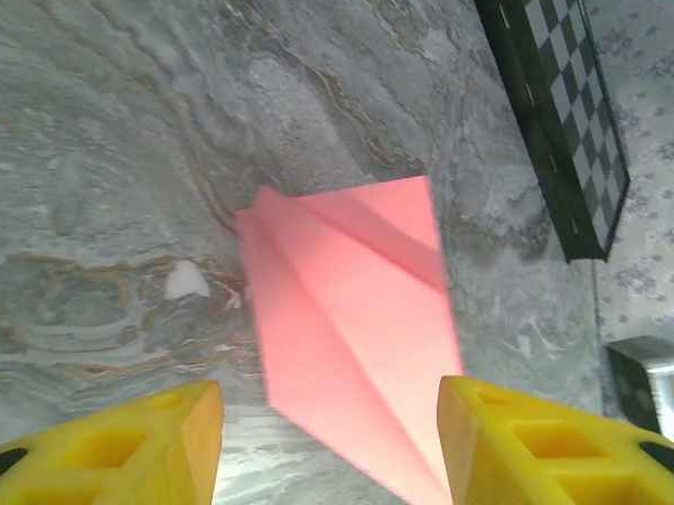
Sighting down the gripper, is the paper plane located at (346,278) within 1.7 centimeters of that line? no
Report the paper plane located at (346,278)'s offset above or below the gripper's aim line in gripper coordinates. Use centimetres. 3.2 centimeters down
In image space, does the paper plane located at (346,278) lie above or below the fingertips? above
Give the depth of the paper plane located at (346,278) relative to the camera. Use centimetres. 20.2 centimeters
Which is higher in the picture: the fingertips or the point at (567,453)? the fingertips
